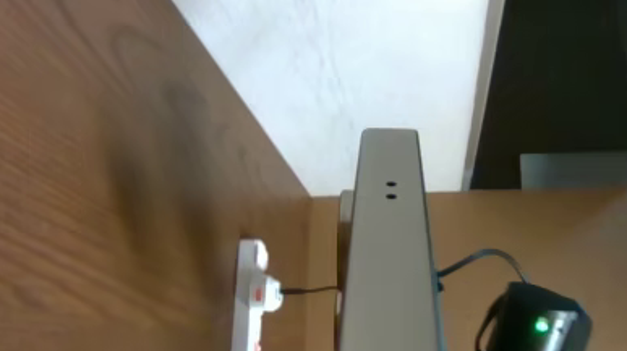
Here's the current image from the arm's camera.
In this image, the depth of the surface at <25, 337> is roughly 40 centimeters.
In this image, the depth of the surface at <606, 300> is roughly 99 centimeters.
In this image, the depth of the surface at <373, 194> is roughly 11 centimeters.
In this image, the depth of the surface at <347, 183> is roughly 119 centimeters.
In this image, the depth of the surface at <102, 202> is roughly 49 centimeters.
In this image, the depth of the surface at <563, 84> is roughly 80 centimeters.
